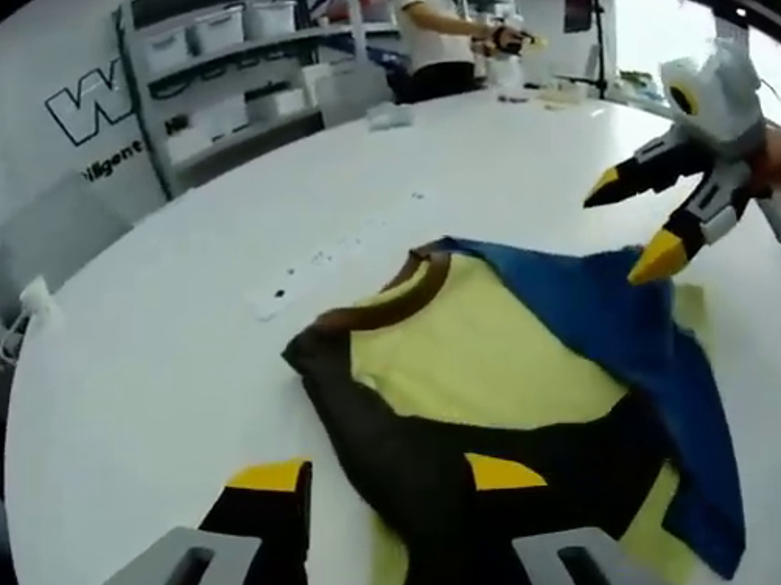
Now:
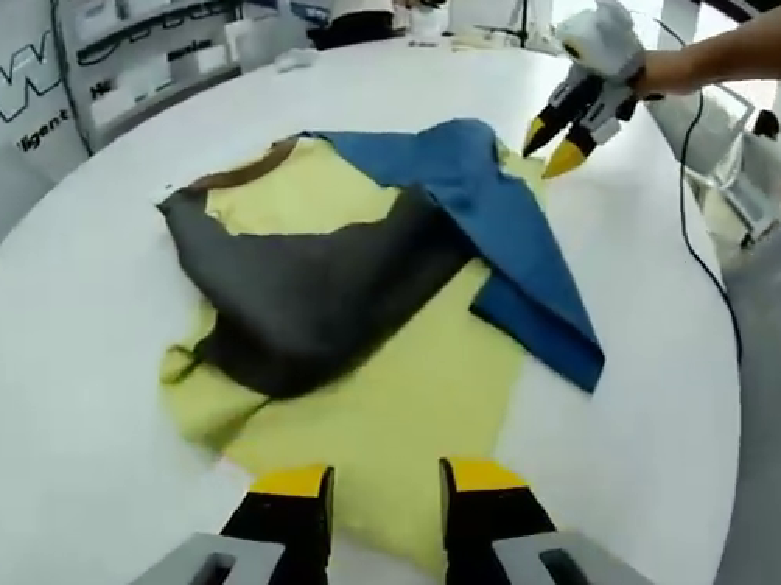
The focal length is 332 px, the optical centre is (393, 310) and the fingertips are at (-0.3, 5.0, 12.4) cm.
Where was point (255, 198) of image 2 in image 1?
[417, 353]
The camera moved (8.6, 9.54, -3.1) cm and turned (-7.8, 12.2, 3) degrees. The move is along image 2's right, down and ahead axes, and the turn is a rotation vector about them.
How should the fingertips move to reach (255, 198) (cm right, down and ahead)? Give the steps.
Same point in image 1: (417, 353)
Lens distortion: too large to triangulate
Depth: about 25.8 cm
Right of the camera: about -11.9 cm
Down from the camera: about -9.7 cm
Offset = (right, down, depth) - fingertips = (-11.9, -9.7, 25.8) - (-0.3, 5.0, 12.4) = (-11.6, -14.7, 13.4) cm
If I closed now, would that point be between the fingertips? no
